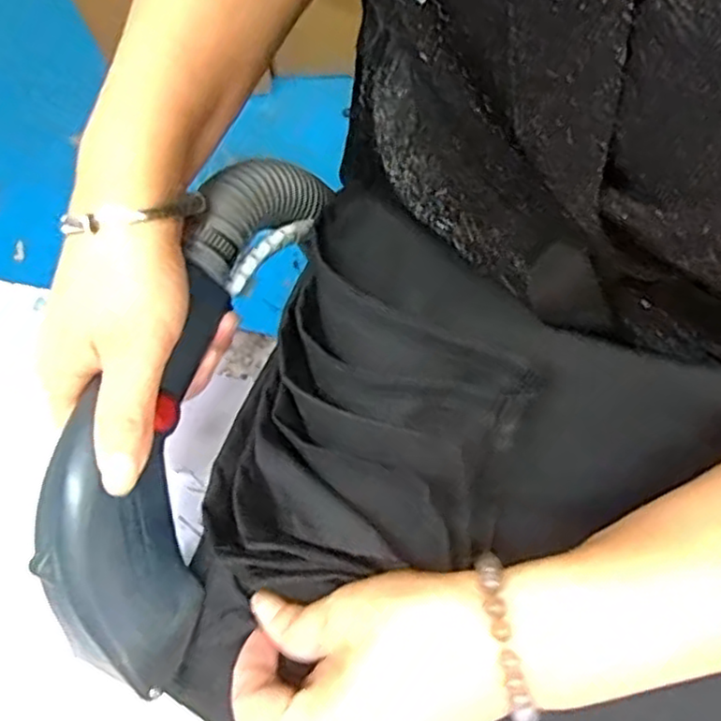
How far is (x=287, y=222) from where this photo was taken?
372mm

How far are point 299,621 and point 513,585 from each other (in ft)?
0.32

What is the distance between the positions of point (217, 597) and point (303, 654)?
5.1 centimetres

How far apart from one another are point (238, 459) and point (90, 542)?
0.07 meters

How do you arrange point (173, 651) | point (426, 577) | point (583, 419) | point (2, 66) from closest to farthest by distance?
point (426, 577) → point (173, 651) → point (583, 419) → point (2, 66)

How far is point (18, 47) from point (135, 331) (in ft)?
5.85

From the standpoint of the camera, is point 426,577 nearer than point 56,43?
Yes

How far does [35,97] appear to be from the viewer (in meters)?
1.66

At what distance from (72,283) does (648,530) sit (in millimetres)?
243

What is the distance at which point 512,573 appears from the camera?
26.5 centimetres

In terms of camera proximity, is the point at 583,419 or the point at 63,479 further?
the point at 583,419

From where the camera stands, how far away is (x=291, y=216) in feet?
1.22

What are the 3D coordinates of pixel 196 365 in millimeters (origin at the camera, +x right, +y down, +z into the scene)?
(-78, 2, 328)

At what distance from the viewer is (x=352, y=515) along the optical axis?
29.8cm

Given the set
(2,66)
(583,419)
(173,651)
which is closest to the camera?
(173,651)

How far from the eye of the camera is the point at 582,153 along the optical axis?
0.17 metres

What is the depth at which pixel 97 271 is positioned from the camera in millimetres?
275

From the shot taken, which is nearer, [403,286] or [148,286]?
[148,286]

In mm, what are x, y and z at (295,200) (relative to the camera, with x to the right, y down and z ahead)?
(-35, -87, 373)

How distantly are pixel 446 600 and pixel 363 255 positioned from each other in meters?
0.17

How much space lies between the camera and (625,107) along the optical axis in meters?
0.16

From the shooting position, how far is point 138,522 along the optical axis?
298 millimetres

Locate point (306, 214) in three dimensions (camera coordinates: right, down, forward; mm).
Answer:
(-30, -80, 379)
